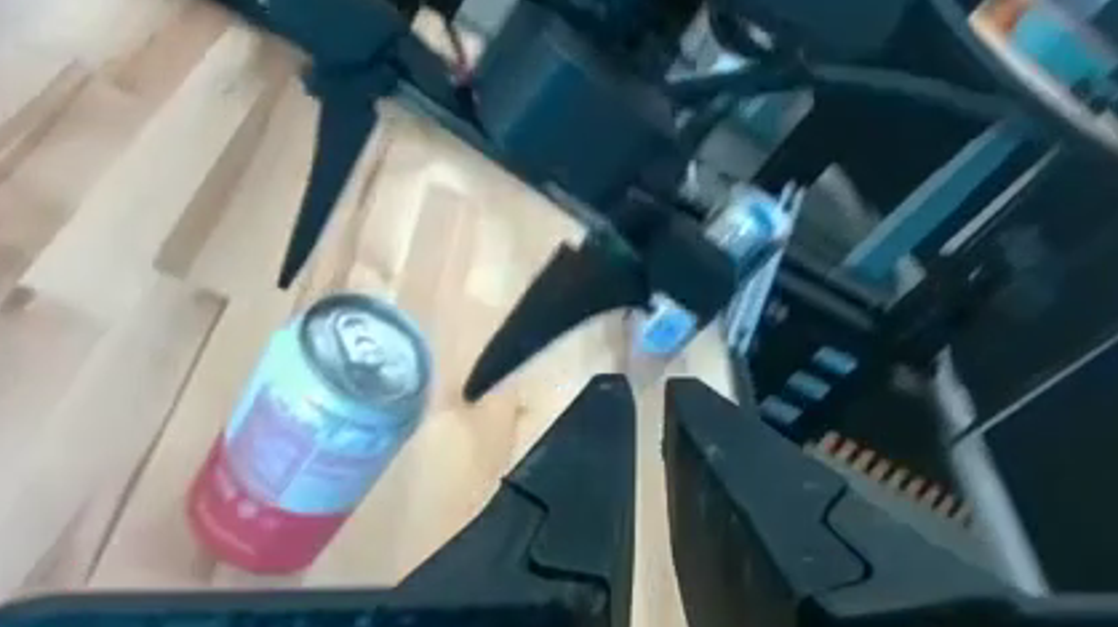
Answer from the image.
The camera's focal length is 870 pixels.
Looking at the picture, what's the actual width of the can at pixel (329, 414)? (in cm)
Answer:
roughly 5.9cm
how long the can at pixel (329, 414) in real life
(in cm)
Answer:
roughly 12.7cm
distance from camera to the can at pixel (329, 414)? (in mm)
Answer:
roughly 306mm
